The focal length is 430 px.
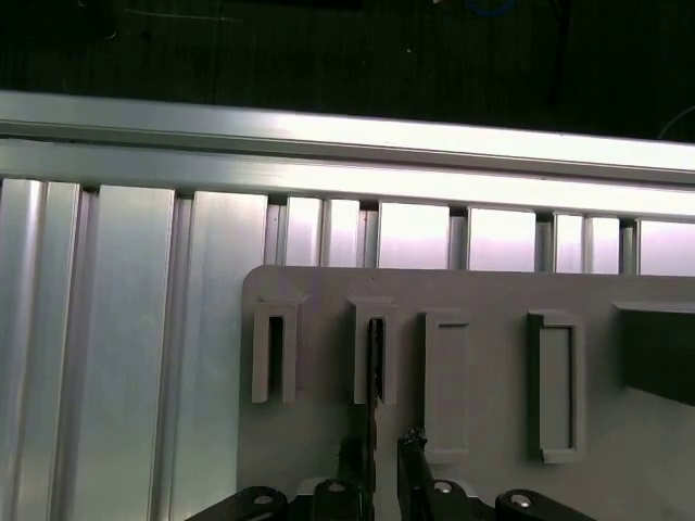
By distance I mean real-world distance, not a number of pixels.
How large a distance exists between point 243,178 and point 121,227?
0.178 feet

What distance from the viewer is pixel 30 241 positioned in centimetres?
17.4

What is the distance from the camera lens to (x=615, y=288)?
0.186 meters

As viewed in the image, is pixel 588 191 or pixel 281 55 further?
pixel 281 55

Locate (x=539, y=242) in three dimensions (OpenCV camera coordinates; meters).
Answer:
(0.087, -0.011, 0.193)

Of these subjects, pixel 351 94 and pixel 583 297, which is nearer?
pixel 583 297

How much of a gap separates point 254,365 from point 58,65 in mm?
1102

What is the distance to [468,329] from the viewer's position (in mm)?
180

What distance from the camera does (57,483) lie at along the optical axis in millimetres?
171

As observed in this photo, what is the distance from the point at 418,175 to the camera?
0.188m

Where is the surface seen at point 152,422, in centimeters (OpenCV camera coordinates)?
(-7.9, 6.4, 17.4)

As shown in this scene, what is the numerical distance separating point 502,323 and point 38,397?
0.192 m

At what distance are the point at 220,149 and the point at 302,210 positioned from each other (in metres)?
0.044

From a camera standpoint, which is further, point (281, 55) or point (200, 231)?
point (281, 55)

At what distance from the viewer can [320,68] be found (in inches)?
38.35

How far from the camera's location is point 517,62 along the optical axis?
1.013 metres

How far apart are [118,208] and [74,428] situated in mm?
91

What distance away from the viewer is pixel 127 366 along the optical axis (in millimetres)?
174

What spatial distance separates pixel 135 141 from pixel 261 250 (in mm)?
71

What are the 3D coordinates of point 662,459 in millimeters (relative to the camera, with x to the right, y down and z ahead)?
(137, 84, 184)

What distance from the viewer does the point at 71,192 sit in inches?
6.95
